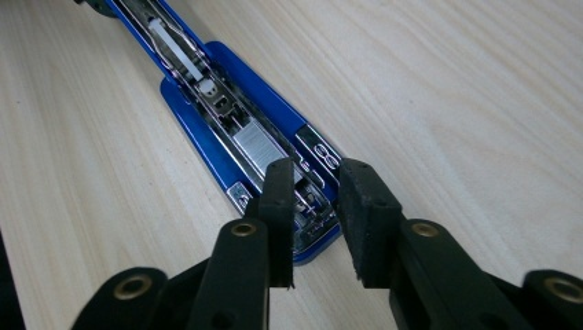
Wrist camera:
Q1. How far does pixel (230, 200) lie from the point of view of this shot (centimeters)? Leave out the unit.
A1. 14.9

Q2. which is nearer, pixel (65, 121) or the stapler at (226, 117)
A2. stapler at (226, 117)

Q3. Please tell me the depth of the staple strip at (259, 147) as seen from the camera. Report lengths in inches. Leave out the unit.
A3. 5.8

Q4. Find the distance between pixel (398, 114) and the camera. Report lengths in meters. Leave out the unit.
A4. 0.159

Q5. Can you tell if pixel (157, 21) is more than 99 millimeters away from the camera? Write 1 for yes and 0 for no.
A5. 1

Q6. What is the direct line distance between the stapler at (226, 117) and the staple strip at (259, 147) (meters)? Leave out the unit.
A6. 0.023

